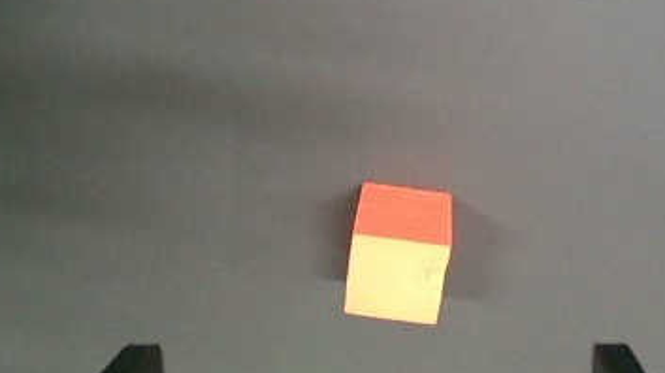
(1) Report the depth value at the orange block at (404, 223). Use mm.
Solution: 458 mm
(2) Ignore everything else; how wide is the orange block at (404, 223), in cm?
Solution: 6.0 cm
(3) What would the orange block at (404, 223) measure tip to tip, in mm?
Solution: 84 mm
